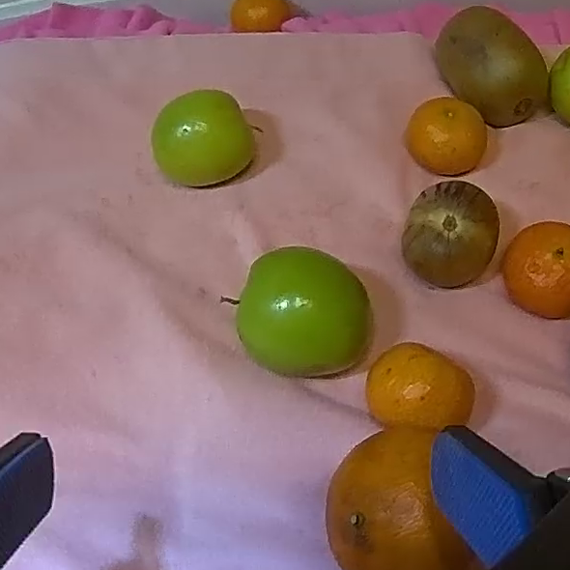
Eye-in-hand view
> Viewed in portrait after an anticlockwise quarter-turn, does the large orange seen at column 384, row 525 lie toward the bottom or top?
Top
> If a waterline drawn on the image rose steadily from its bottom edge, which of the green apple or the large orange seen at column 384, row 525 would it reach last?
The green apple
